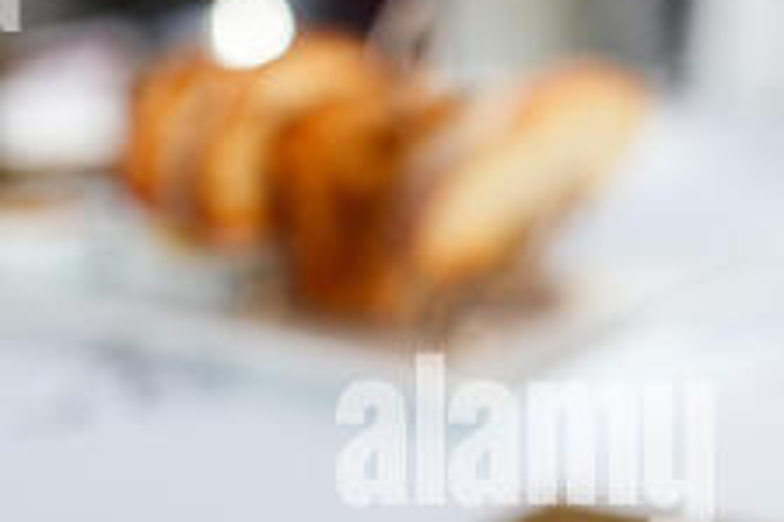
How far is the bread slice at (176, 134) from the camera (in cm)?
89.8
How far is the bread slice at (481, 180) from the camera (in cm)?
81.9
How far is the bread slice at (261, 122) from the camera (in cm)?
86.2
